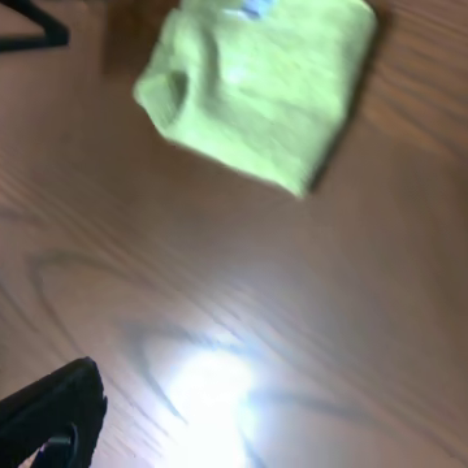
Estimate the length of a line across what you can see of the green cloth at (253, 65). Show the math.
Actual size: about 15.1 cm
Edges: (164, 26), (349, 107)
Apparent size = sqrt((349 - 164)^2 + (107 - 26)^2) = 202 px
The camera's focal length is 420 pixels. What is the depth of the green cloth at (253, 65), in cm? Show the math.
Depth = focal length * actual size / apparent size = 420 * 15.1 / 202 = 31.4 cm
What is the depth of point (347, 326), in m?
0.286
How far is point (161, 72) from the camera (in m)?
0.305
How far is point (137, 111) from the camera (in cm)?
34.8
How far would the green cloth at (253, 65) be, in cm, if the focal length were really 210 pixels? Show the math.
Depth = focal length * actual size / apparent size = 210 * 15.1 / 202 = 15.7 cm
